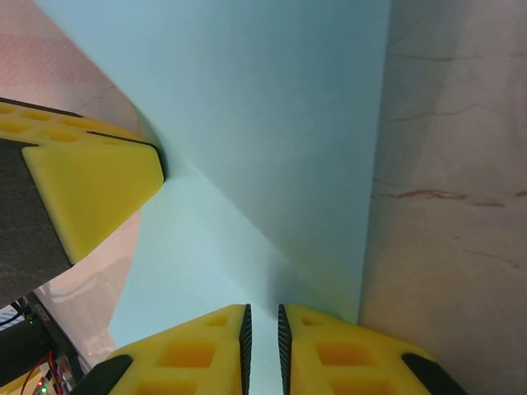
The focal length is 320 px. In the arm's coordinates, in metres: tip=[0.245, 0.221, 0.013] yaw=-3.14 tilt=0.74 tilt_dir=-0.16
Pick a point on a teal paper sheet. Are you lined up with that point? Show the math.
Teal paper sheet: at (257, 94)
Spot straight below the gripper: (275, 312)
Gap right in the image ~ -0.004 m
Gap up in the image ~ 0.062 m
Image right, in the arm's axes = (cos(yaw), sin(yaw)) = (cos(-3.14), sin(-3.14)) = (-1.000, -0.002)
Image up, in the arm's axes = (-sin(yaw), cos(yaw)) = (0.002, -1.000)
Move = gap right * image right + gap up * image up = -0.004 * (-1.000, -0.002) + 0.062 * (0.002, -1.000) = (0.004, -0.062) m
Goal = tip + move = (0.245, 0.221) + (0.004, -0.062) = (0.249, 0.159) m
Length of the move = sqrt(0.004**2 + (-0.062)**2) = 0.062 m
Lined up (within 0.02 m)? 0.062 >= 0.02, so no
